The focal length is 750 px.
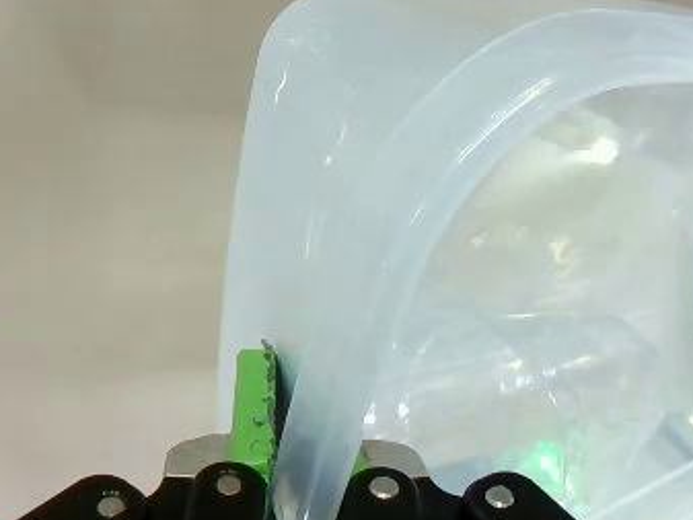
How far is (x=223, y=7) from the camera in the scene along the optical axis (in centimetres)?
31.0

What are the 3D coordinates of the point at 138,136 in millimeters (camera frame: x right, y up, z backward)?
(-92, 55, -320)

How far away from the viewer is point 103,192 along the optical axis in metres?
0.32

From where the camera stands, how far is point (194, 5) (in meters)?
0.30

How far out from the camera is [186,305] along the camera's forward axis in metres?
0.37

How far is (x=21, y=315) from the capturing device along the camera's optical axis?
33.1 cm

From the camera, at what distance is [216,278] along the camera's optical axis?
369 mm

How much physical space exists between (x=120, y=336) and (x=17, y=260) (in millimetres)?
67

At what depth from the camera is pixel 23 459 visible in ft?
1.20

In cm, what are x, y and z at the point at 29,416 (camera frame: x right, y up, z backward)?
(-16.2, -8.3, -35.7)

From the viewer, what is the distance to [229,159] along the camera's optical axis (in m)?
0.34

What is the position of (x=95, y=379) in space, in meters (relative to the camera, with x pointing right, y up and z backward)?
(-0.127, -0.062, -0.364)

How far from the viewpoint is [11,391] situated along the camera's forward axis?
1.136 feet
